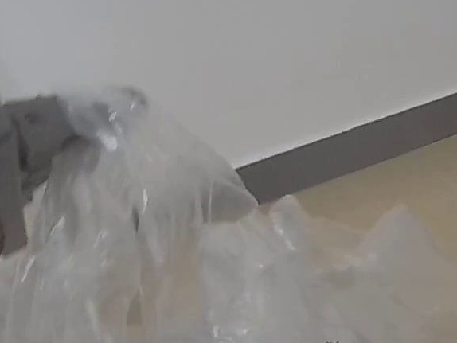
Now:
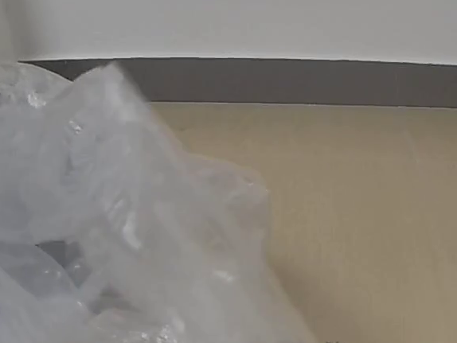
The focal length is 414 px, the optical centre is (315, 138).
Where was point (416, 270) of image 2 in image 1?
out of view
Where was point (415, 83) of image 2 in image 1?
[425, 121]
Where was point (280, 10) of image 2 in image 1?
[284, 102]
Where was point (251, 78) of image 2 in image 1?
[278, 172]
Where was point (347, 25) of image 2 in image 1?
[349, 93]
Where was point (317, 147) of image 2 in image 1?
[369, 217]
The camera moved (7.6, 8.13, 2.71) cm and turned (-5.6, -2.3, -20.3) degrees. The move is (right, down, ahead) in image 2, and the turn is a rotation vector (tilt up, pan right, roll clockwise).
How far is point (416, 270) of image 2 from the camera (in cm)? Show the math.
In image 1: out of view, so can't triangulate
Estimated depth ~ 45.3 cm
